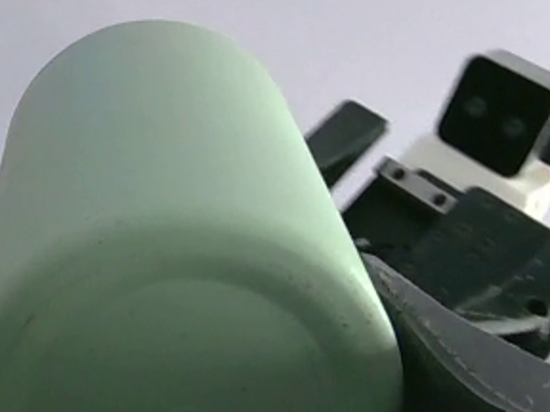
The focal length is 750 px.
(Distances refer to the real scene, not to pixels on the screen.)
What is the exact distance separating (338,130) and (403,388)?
0.688 feet

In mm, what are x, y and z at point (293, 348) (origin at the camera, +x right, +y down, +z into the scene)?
(2, 19, 103)

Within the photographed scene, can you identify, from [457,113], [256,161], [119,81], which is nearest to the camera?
[256,161]

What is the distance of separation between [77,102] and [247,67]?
0.047 meters

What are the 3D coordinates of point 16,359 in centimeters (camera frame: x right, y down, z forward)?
(-3.4, 2.0, 9.4)

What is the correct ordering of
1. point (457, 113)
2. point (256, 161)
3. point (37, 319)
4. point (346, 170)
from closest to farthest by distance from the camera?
point (37, 319)
point (256, 161)
point (346, 170)
point (457, 113)

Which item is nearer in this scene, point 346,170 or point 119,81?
point 119,81

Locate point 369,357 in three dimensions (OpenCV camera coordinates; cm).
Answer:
(1.2, 2.1, 10.5)

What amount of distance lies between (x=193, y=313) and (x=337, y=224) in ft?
0.094

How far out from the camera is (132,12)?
72.9 centimetres

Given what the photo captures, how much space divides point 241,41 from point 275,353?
0.676 m

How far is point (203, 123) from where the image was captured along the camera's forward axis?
129 mm

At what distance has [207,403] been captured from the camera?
102 millimetres

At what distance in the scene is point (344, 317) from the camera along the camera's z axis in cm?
10.3

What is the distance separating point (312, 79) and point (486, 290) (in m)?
0.531

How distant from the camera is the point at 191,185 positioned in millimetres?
104

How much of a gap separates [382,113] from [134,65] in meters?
0.650

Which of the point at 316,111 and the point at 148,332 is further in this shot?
the point at 316,111

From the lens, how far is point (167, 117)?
0.129 m

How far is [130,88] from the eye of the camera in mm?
144

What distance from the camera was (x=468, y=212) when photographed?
302 mm

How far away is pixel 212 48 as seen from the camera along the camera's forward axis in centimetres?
18.1

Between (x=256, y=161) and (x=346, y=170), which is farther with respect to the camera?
(x=346, y=170)
